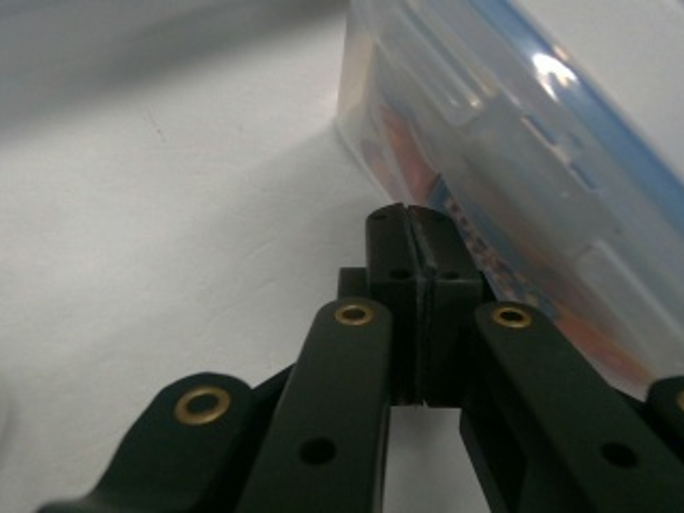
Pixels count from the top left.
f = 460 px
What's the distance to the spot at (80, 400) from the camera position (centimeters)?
Estimated at 9 centimeters.
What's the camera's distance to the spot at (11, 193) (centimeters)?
Looks like 11 centimeters.
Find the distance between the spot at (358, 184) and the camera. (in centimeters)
It's about 12 centimeters away.
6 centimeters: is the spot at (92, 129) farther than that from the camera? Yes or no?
Yes.
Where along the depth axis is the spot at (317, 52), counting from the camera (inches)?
Depth: 5 inches.
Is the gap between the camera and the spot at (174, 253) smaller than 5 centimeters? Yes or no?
No.
